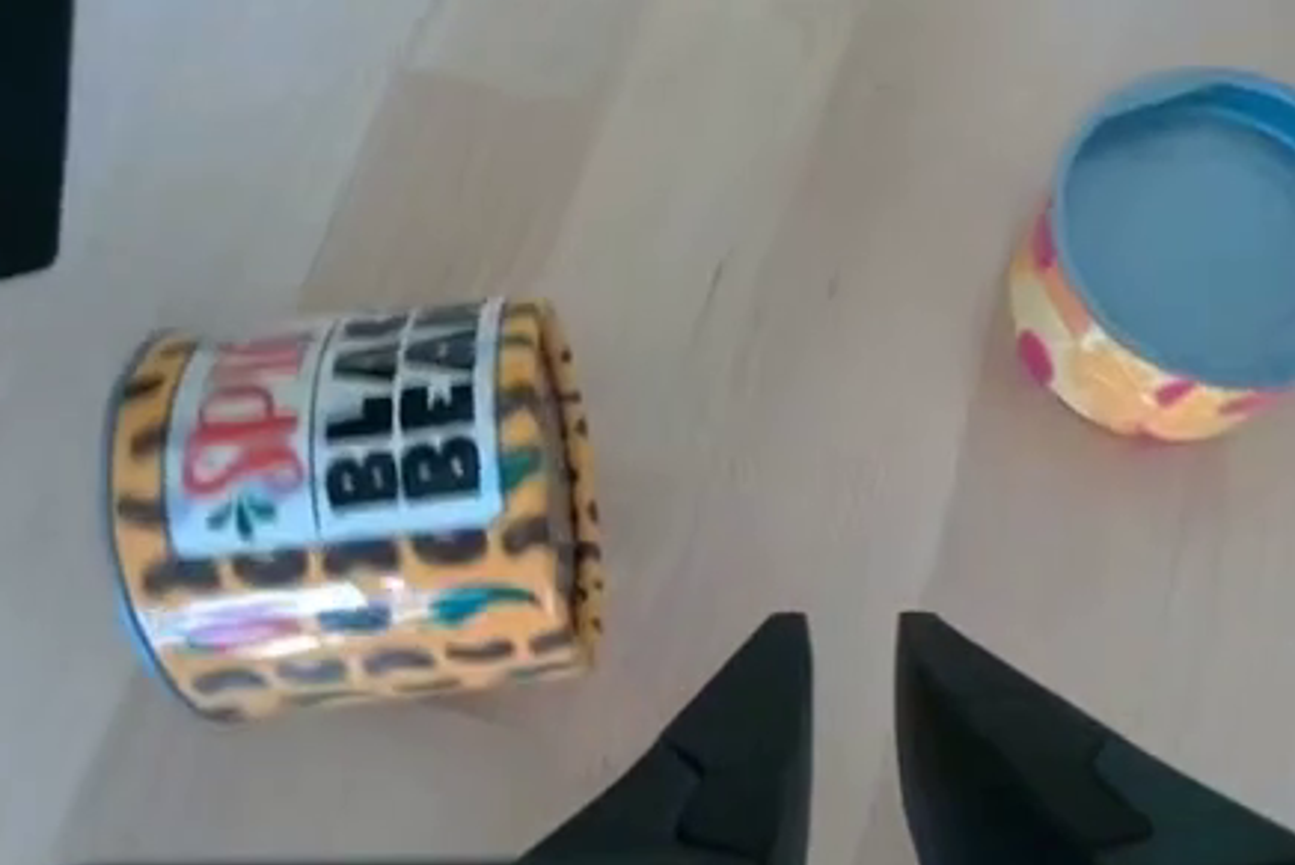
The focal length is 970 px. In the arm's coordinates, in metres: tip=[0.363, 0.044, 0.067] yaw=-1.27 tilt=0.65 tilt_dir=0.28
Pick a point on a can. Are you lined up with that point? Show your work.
Can: pixel (351, 515)
Spot straight below the gripper: (817, 712)
Error right in the picture ~ -0.066 m
Error up in the picture ~ 0.021 m
Picture right, in the arm's axes = (cos(yaw), sin(yaw)) = (cos(-1.27), sin(-1.27)) = (0.296, -0.955)
Picture up, in the arm's axes = (-sin(yaw), cos(yaw)) = (0.955, 0.296)
Move = error right * picture right + error up * picture up = -0.066 * (0.296, -0.955) + 0.021 * (0.955, 0.296) = (0.001, 0.069) m
Goal = tip + move = (0.363, 0.044) + (0.001, 0.069) = (0.364, 0.113) m
Length of the move = sqrt(0.001**2 + 0.069**2) = 0.069 m
Lined up (within 0.02 m)? 0.069 >= 0.02, so no
